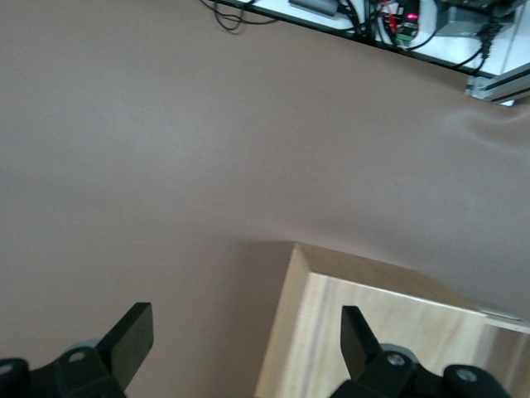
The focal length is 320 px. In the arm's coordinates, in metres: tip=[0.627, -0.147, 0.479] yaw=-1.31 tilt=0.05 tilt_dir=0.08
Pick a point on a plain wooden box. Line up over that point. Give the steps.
Plain wooden box: at (411, 313)
Going straight down, the gripper lands at: (261, 223)
Error right in the image ≈ 0.212 m
Error up in the image ≈ -0.108 m
Image right, in the arm's axes = (cos(yaw), sin(yaw)) = (cos(-1.31), sin(-1.31)) = (0.258, -0.966)
Image up, in the arm's axes = (-sin(yaw), cos(yaw)) = (0.966, 0.258)
Move = error right × image right + error up × image up = 0.212 × (0.258, -0.966) + (-0.108) × (0.966, 0.258) = (-0.050, -0.233) m
Goal = tip + move = (0.627, -0.147) + (-0.050, -0.233) = (0.577, -0.380) m
Length of the move = √((-0.050)² + (-0.233)²) = 0.238 m
Lined up already (within 0.02 m)? 0.238 ≥ 0.02, so no
